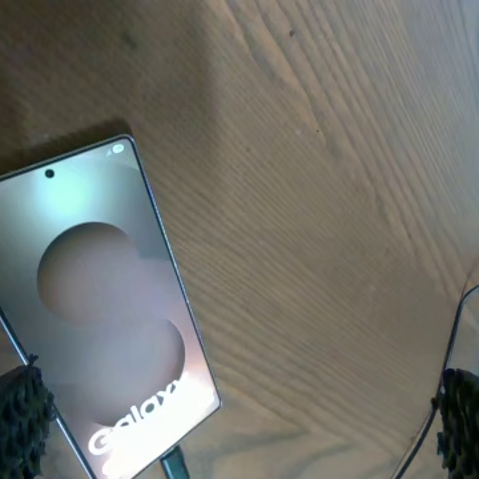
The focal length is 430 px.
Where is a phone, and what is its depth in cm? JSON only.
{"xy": [57, 232], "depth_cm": 17.1}
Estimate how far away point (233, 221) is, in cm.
24.9
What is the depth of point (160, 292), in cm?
20.9
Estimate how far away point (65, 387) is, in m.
0.185
